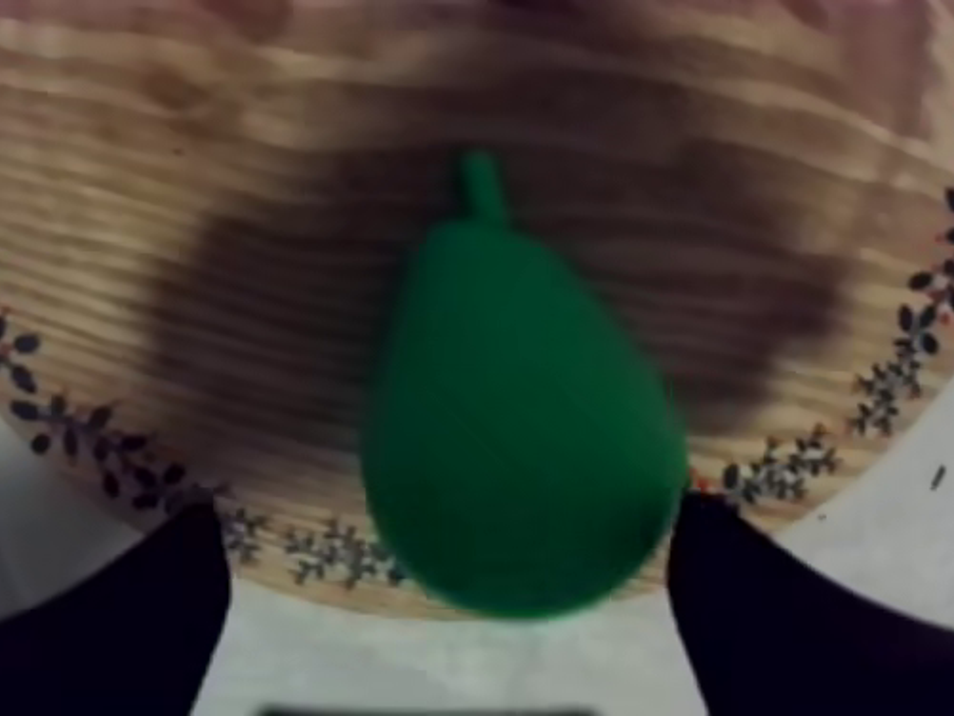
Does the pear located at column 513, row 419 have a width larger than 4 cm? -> yes
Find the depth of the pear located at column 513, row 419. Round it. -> 13 cm
